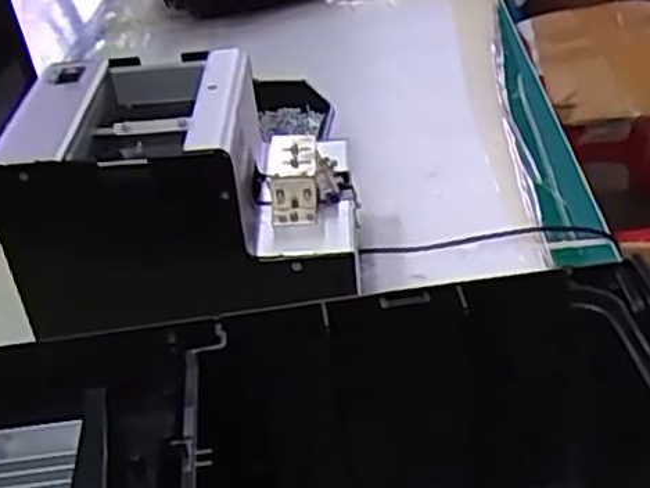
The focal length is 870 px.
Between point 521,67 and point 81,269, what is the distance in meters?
0.507

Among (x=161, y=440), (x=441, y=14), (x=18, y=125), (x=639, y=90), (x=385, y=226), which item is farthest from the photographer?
(x=639, y=90)

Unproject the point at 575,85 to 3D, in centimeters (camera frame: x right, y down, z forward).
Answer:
(41.2, -26.1, 143.9)

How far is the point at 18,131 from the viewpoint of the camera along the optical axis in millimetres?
498

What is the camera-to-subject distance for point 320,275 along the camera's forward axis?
0.452m

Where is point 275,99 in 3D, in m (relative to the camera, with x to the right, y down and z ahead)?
(-0.037, -0.109, 0.652)

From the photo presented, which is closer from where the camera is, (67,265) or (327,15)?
(67,265)

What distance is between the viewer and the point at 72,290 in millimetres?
454

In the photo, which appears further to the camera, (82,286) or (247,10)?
(247,10)

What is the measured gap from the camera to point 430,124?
801mm

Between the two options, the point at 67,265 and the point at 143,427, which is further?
the point at 67,265

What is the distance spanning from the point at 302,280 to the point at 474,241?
154 millimetres

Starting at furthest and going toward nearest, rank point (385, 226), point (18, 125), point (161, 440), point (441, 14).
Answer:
point (441, 14) > point (385, 226) > point (18, 125) > point (161, 440)

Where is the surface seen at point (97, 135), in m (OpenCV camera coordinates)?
(-0.124, -0.059, 0.471)

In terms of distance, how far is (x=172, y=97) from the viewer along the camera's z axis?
0.521m

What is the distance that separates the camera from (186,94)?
52.0cm

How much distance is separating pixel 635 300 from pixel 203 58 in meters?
0.301

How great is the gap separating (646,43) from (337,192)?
3.864 ft

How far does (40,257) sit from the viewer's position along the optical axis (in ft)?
1.460

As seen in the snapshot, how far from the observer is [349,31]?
0.920 meters

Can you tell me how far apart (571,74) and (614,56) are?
92 mm

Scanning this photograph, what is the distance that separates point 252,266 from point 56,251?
3.96 inches

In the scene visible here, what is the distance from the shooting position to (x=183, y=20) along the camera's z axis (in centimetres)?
96.0
